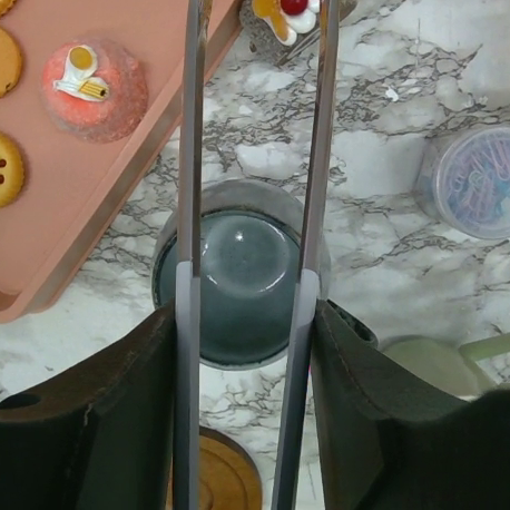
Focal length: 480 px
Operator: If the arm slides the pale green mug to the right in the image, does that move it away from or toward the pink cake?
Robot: Away from.
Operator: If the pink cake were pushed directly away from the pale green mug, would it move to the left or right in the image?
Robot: Left.
